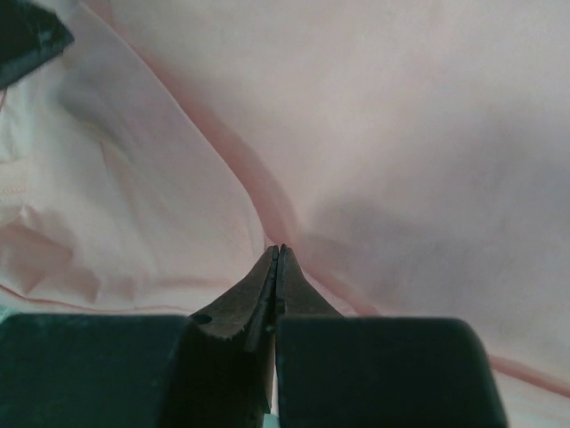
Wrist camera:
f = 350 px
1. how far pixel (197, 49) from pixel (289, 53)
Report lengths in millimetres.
Looks like 45 millimetres.
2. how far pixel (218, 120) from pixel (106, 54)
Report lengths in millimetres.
Looks like 66 millimetres.
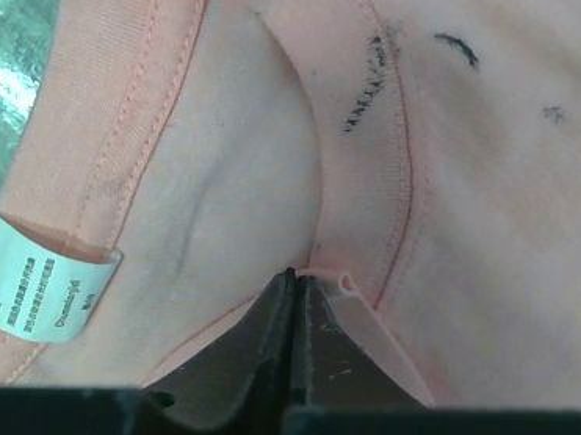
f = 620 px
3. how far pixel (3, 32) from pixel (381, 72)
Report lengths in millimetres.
Looks like 80 millimetres.
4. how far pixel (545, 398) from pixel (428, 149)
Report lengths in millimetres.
Looks like 83 millimetres.
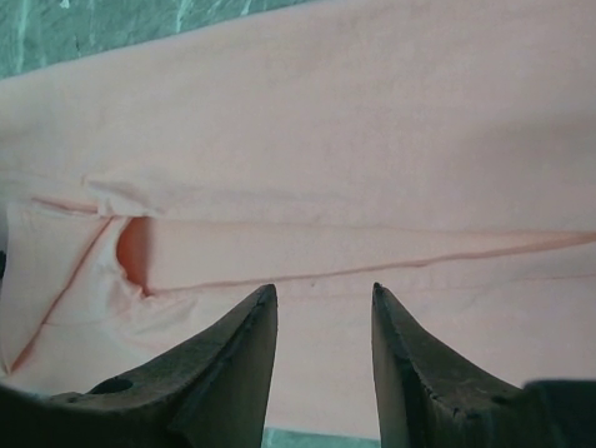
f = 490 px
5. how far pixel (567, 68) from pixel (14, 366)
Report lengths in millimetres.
Looks like 456 millimetres.
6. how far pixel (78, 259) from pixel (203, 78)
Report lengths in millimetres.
Looks like 171 millimetres.
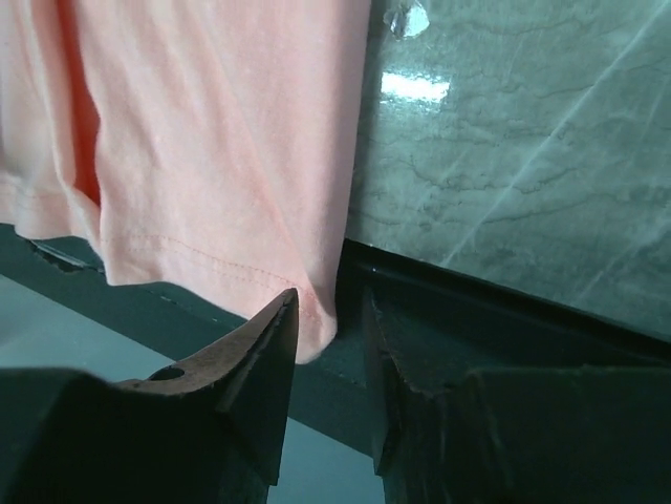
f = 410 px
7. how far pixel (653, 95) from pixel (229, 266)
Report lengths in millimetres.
Looks like 151 millimetres.
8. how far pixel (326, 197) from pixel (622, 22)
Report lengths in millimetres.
Looks like 85 millimetres.
